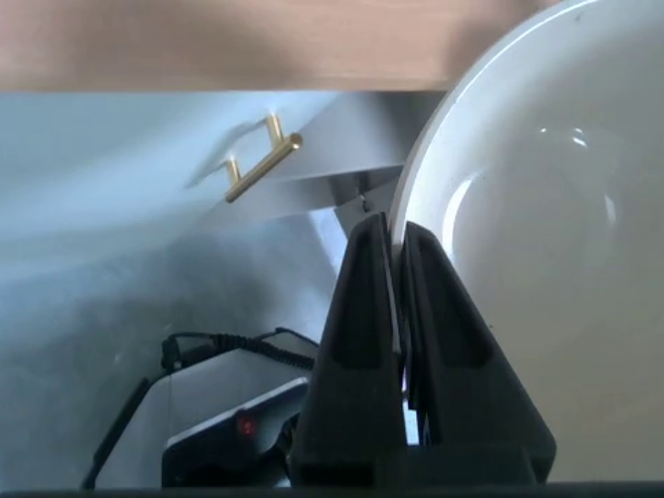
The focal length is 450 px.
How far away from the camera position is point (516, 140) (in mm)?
155

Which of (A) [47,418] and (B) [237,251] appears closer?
(A) [47,418]

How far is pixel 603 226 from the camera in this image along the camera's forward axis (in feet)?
0.528

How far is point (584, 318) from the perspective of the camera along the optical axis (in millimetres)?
160

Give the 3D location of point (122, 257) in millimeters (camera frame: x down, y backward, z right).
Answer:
(17, -888, -403)

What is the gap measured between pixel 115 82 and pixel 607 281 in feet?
0.658

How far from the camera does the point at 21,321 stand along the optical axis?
793mm

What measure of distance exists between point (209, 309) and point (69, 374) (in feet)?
0.893

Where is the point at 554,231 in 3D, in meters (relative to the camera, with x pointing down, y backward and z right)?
(-0.007, -0.163, 0.084)

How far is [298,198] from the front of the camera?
0.974 m

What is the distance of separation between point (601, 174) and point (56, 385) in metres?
0.913

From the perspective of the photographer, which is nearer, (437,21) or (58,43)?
(58,43)

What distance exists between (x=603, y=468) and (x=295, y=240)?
3.183ft

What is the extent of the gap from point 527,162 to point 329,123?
57.1cm

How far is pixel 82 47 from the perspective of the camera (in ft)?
0.559

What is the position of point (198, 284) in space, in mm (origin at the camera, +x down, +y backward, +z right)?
(74, -959, -278)

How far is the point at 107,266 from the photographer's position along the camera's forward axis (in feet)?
2.858

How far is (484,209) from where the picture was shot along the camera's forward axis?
162 millimetres

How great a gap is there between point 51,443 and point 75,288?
0.885 feet

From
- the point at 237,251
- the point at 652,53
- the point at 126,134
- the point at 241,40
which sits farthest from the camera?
the point at 237,251

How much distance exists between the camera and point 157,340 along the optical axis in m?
0.902

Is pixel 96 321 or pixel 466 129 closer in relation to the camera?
pixel 466 129

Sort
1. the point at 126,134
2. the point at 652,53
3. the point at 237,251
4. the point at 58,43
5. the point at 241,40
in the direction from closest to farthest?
the point at 652,53, the point at 58,43, the point at 241,40, the point at 126,134, the point at 237,251
